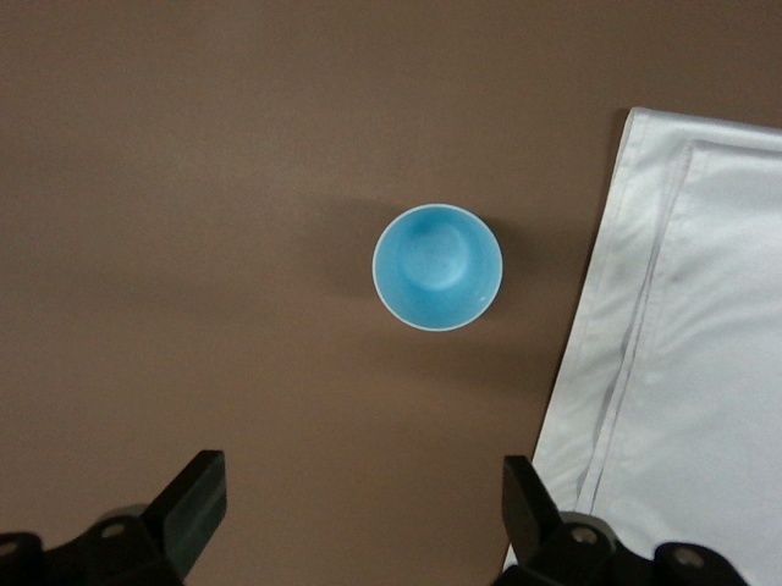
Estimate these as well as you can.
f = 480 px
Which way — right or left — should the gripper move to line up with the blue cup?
right

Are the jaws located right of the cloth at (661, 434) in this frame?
No

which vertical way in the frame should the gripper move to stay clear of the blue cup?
down

